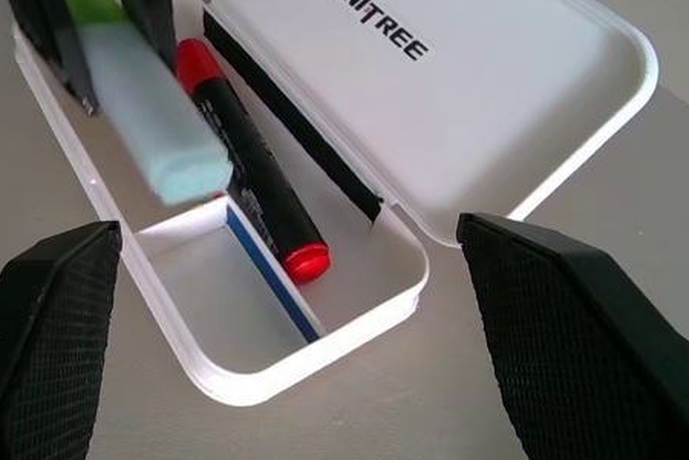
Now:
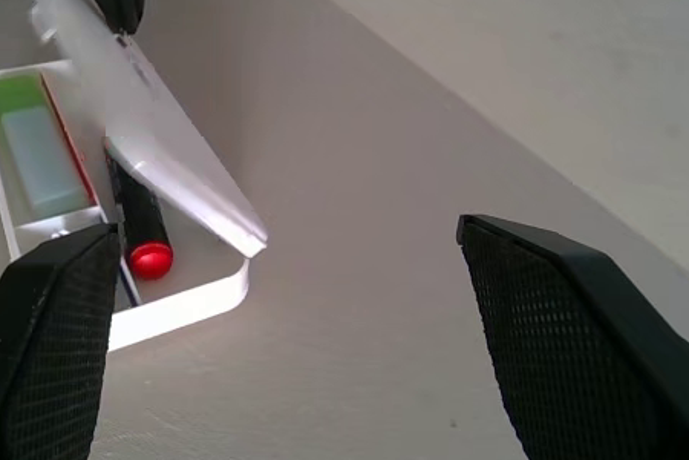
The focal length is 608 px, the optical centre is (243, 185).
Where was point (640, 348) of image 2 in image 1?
on the gripper
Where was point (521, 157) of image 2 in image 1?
hidden
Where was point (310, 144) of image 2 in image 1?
hidden
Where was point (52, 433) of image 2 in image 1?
on the gripper
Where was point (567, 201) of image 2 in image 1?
out of view
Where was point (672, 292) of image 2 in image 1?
out of view
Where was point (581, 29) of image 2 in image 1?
out of view
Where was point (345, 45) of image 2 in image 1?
out of view
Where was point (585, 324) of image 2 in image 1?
on the gripper
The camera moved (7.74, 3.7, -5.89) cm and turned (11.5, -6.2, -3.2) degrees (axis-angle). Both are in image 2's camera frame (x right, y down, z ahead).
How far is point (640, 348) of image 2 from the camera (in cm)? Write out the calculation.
In image 1: it moves with the camera, so can't triangulate
Depth: about 6.2 cm
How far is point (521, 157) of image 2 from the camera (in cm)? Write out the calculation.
In image 1: hidden, so can't triangulate
Depth: about 33.7 cm
